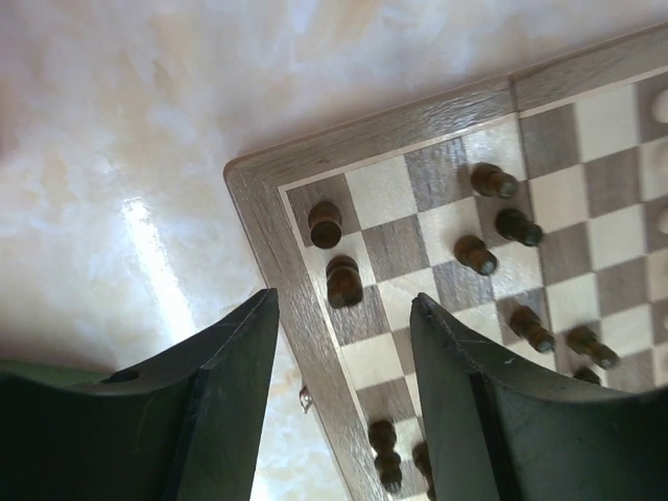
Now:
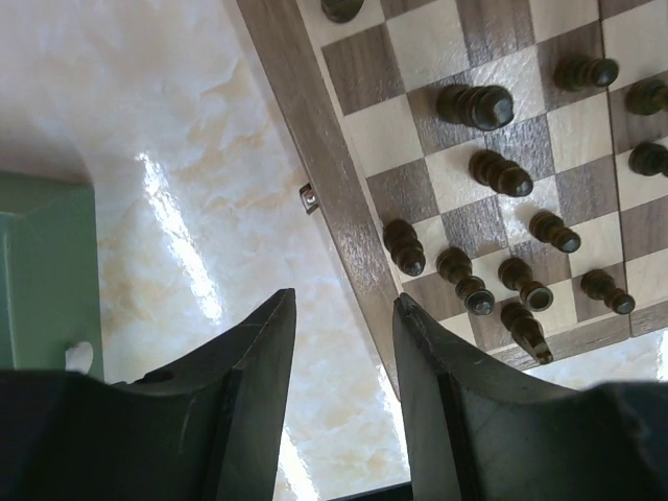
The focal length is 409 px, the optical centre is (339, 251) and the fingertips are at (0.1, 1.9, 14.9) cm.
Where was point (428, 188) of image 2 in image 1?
[407, 398]
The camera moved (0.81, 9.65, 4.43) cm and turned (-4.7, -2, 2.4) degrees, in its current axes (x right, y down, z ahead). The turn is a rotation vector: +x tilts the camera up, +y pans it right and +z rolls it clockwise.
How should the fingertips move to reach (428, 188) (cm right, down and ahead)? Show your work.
Same point in image 1: (407, 398)
Lens distortion: small
With the camera's turn undone = (407, 398) rotated by (4.7, 2, -2.4) degrees = (425, 359)
Shift in y = 359 - 188 = 171 px
Pixels from centre = 359 - 251 = 108 px
Depth = (focal length * move down - pixels from centre * move ahead) / shift = (409 * 9.65 - 108 * 4.43) / 171 = (3946.85 - 478.44) / 171 = 3468.41 / 171 = 20.3 cm
Right of the camera = (x - centre x) * depth / focal length = (428 - 339) * 20.3 / 409 = 4.4 cm
Down from the camera = (y - centre y) * depth / focal length = (188 - 251) * 20.3 / 409 = -3.1 cm
Offset = (right, down, depth) - fingertips = (4.4, -3.1, 20.3) - (0.1, 1.9, 14.9) = (4.3, -5.0, 5.4) cm
Between the fingers? no
